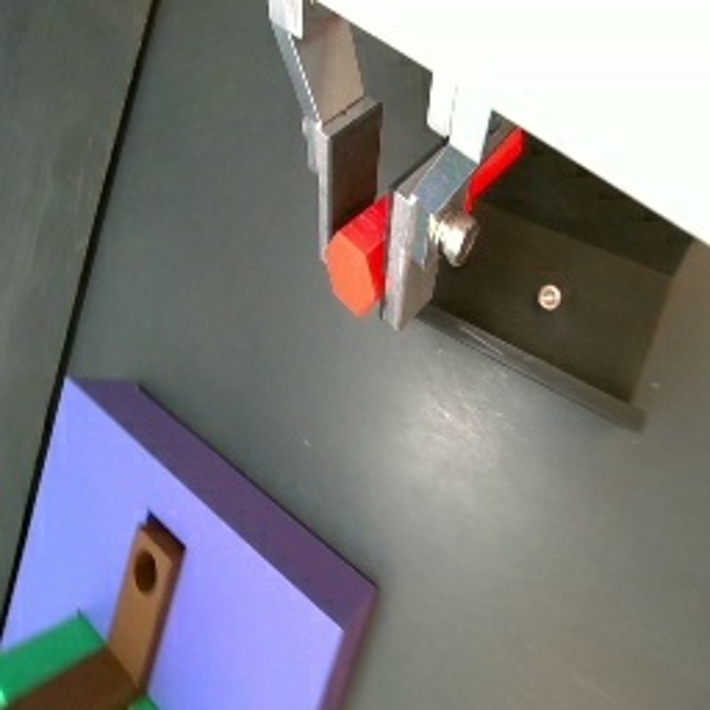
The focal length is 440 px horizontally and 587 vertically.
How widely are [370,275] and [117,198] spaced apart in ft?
1.020

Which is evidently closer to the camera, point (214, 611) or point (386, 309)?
point (386, 309)

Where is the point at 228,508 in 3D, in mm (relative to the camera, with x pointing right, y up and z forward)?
(-69, -66, 254)

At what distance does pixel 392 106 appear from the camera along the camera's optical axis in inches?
10.53

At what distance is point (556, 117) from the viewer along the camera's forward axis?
6.7 cm

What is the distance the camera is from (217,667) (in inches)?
9.39

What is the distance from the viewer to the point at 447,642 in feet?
0.792

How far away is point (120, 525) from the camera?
27.2 centimetres

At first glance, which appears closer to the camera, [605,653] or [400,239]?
[400,239]

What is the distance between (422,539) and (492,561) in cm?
3.9

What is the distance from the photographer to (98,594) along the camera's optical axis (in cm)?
27.8

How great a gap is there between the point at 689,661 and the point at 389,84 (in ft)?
0.904

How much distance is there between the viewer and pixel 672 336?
206mm

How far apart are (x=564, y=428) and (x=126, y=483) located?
258 millimetres

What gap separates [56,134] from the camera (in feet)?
1.119

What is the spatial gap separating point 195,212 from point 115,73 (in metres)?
0.117

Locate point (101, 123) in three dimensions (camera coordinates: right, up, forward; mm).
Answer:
(-200, 144, 351)

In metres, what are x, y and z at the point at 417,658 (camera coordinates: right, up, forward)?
(0.041, -0.130, 0.248)

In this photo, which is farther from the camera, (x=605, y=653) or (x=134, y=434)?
(x=134, y=434)

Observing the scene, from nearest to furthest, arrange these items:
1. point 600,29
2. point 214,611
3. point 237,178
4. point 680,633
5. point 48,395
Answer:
point 600,29
point 680,633
point 214,611
point 237,178
point 48,395

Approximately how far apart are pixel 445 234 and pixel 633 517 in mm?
168

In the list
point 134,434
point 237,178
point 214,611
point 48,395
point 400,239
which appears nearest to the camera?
point 400,239

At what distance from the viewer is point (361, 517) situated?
0.265 m
